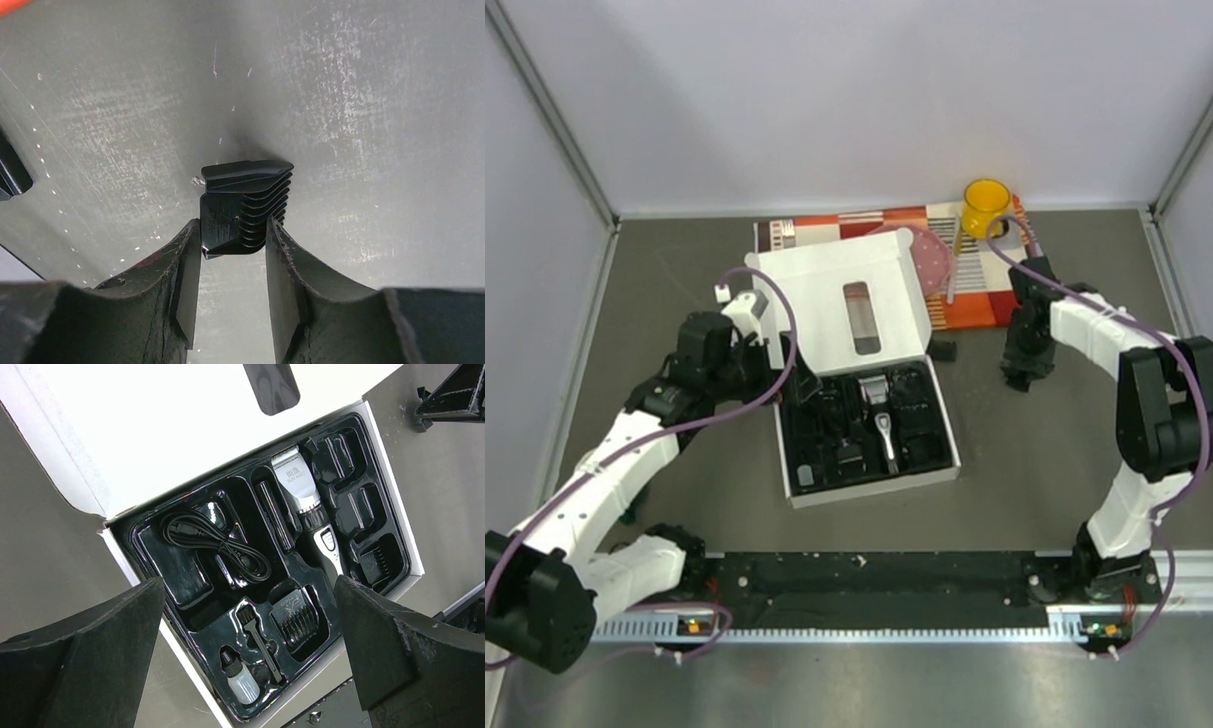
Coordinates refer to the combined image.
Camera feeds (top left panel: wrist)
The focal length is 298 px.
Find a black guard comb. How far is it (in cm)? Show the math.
Pixel: (244, 208)
Edges: (245, 160), (247, 254)
Apparent span = √((247 - 245)² + (254 - 160)²) = 94 px
True span ≈ 4.7 cm
Distance from the camera = focal length × true span / apparent span = 298 × 4.7 / 94 = 14.9 cm
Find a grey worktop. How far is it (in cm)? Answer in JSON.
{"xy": [364, 114], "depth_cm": 13.7}
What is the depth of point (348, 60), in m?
0.12
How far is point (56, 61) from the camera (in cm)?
12.7
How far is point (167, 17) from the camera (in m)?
0.12
